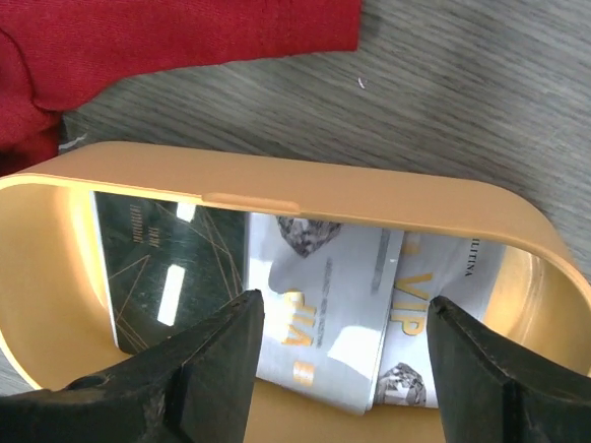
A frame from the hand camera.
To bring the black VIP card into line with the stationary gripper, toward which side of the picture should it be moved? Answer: Right
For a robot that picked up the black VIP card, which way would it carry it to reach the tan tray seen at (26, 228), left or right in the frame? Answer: Left
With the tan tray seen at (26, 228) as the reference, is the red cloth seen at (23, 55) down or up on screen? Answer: Up
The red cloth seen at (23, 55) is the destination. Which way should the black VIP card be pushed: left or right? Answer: Left
